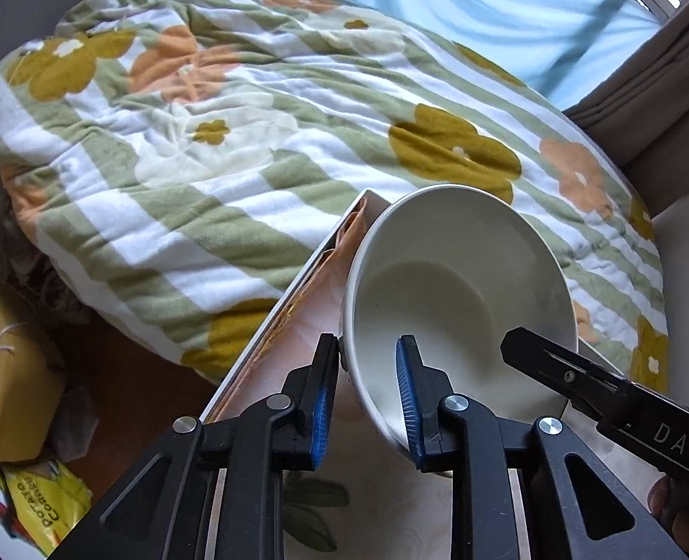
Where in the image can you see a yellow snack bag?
[33, 508]

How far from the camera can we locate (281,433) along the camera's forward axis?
7.5 cm

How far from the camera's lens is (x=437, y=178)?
20.71 inches

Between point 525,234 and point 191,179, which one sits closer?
point 525,234

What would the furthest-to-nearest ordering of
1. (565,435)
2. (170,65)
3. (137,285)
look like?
(170,65), (137,285), (565,435)

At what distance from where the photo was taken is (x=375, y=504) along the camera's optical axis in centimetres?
14.8

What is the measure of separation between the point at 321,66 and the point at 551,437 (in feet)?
2.43

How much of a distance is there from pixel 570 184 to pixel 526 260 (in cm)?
73.0

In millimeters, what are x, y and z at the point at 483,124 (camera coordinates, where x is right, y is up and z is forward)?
(322, 366, 619)

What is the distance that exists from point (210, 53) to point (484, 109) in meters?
0.69

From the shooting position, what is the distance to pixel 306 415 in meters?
0.08

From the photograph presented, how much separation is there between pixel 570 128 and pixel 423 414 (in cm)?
108.0

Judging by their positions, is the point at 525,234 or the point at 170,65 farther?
the point at 170,65

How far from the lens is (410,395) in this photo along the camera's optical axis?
87mm

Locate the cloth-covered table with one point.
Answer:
(378, 538)

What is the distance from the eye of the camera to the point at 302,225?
414mm

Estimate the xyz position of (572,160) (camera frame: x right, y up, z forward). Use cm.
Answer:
(65.1, 34.1, 67.6)

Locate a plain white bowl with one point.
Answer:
[449, 279]

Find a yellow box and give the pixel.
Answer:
(2, 360)

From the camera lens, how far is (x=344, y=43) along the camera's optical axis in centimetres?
60.3

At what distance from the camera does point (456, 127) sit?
582 mm

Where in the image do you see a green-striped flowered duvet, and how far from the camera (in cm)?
[216, 131], 46.7 cm
